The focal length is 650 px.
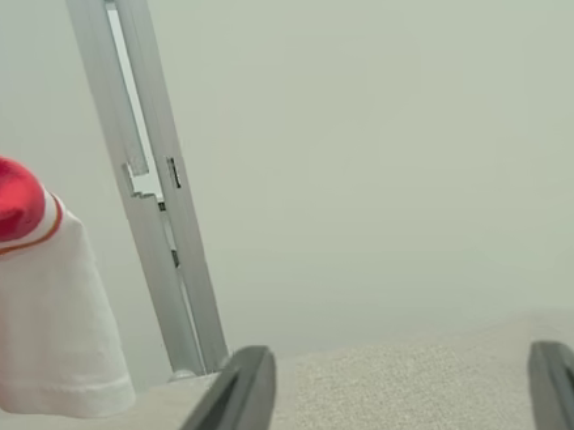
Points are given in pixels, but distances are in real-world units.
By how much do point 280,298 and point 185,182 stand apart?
0.614 feet

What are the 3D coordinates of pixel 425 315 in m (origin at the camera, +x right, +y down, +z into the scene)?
(0.190, 0.137, 0.860)

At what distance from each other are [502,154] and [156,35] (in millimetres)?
436

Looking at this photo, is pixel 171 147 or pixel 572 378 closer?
pixel 572 378

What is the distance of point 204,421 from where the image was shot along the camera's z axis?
0.297ft

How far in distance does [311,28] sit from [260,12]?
59 mm

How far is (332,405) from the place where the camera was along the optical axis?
0.44 m

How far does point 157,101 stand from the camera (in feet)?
2.56

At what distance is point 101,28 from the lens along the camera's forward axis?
75.7 cm

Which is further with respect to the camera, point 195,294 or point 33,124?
point 195,294

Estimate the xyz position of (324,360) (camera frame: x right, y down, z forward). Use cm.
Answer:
(3.2, 12.1, 52.9)

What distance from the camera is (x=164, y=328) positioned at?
83.3 cm

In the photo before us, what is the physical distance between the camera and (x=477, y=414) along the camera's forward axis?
0.40 m

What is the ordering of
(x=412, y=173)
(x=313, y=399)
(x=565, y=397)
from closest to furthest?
1. (x=565, y=397)
2. (x=313, y=399)
3. (x=412, y=173)

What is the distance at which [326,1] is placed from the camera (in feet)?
2.53

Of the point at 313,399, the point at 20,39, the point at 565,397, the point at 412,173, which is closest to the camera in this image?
the point at 565,397

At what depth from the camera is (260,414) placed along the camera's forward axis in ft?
0.32

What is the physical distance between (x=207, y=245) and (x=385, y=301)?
24.3 centimetres

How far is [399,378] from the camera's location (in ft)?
1.52

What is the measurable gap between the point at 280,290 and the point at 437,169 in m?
0.26

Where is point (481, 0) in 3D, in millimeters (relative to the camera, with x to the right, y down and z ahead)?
(232, -252, 779)

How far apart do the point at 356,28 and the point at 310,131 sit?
0.13m

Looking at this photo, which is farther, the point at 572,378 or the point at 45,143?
the point at 45,143
